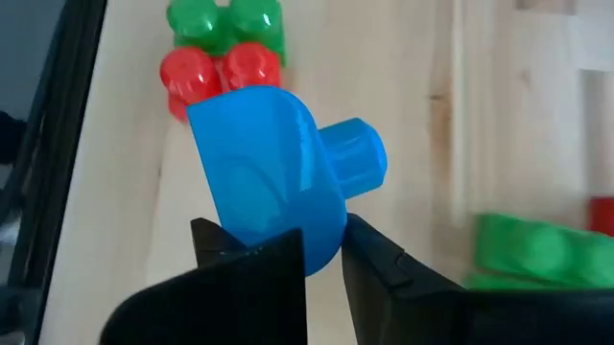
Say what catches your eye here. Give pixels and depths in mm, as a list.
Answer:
- blue block (279, 182): 90 mm

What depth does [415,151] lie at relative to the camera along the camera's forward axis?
0.638 ft

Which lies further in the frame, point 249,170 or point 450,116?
point 450,116

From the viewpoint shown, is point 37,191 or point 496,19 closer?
point 37,191

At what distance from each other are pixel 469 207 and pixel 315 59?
0.134 meters

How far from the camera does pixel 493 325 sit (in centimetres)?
3.5

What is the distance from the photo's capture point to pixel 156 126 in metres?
0.187

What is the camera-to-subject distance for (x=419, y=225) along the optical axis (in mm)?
188

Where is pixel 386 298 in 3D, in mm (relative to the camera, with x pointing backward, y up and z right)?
(-61, -25, 14)

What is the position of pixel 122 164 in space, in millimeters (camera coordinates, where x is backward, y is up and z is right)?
(-183, 5, -113)

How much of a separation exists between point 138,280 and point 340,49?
184 millimetres

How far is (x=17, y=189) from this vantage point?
175 mm

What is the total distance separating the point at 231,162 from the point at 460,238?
0.156 metres

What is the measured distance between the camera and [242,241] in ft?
0.286

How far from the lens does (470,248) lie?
18.7 centimetres

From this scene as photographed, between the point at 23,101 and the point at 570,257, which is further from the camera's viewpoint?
the point at 23,101

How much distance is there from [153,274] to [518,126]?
24.1cm

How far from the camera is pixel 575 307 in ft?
0.111
